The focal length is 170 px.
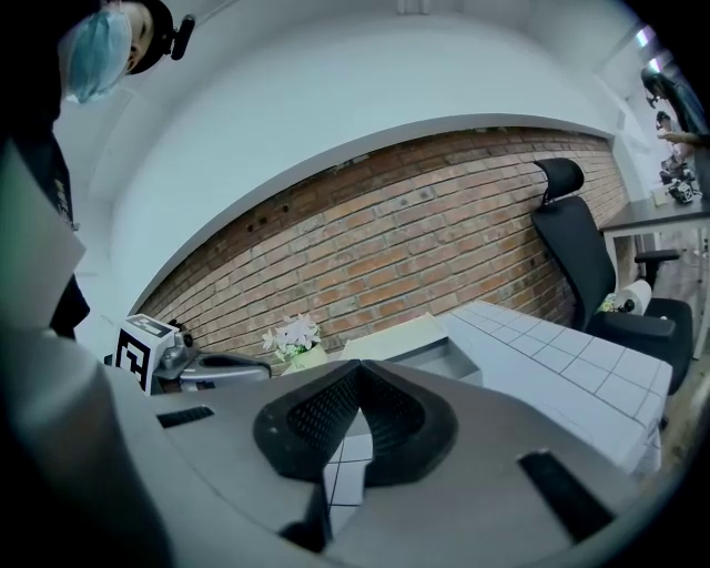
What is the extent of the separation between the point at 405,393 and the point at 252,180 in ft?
2.433

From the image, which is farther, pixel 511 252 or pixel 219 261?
pixel 219 261

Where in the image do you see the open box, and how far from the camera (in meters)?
(435, 347), 0.335 meters

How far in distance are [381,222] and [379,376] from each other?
1.968 ft

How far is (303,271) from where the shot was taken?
657 millimetres

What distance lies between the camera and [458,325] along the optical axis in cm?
46.3

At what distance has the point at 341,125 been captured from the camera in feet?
1.524

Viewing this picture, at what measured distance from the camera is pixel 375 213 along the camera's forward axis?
0.610m

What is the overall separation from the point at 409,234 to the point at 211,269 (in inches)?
38.80

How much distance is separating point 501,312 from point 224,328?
3.880 ft

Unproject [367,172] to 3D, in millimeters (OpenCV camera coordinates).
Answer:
(44, -435, 604)

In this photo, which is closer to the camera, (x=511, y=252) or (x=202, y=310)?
(x=511, y=252)

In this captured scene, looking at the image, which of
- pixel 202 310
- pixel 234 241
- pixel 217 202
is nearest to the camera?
pixel 217 202

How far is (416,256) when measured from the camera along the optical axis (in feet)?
1.967

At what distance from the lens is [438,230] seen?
58.4 centimetres

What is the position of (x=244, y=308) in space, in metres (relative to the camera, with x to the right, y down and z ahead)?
(-0.533, 0.135, 0.705)

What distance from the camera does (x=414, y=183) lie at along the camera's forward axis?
58.5cm

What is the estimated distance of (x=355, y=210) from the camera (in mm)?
619
